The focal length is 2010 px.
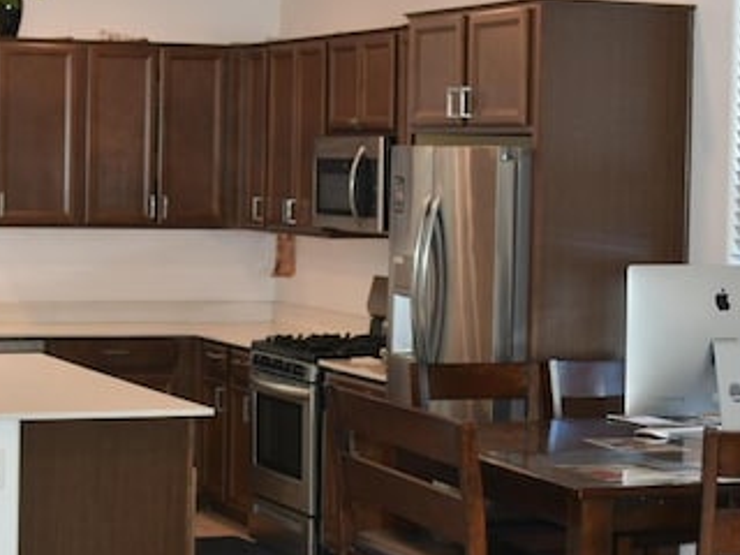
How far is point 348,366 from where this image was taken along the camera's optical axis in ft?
24.8

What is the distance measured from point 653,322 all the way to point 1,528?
1.99 metres

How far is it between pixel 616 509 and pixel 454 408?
1.93m

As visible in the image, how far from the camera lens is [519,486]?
15.9 ft

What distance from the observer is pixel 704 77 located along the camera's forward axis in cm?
656

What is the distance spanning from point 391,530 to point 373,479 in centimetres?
29

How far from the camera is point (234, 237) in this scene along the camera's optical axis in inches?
381

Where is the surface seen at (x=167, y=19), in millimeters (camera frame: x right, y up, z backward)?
(-945, 1206, -9357)

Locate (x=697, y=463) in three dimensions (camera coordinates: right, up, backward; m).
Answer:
(0.79, -0.45, -4.95)

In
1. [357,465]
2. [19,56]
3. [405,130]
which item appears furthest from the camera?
[19,56]

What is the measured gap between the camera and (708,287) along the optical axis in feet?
17.0

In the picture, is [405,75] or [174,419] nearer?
[174,419]

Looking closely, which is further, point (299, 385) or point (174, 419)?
point (299, 385)

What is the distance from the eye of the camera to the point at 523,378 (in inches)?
232

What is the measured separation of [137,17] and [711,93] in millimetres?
3580

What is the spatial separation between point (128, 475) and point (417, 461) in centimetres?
94

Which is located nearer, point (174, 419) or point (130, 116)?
point (174, 419)

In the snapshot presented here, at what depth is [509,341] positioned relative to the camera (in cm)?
650

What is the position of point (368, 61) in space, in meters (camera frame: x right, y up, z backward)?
(-0.01, 0.86, -8.01)

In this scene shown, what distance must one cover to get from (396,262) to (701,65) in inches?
49.3

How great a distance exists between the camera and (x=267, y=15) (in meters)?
9.54

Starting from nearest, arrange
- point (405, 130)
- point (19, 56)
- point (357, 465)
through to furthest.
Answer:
1. point (357, 465)
2. point (405, 130)
3. point (19, 56)

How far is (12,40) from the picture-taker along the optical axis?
28.9 ft
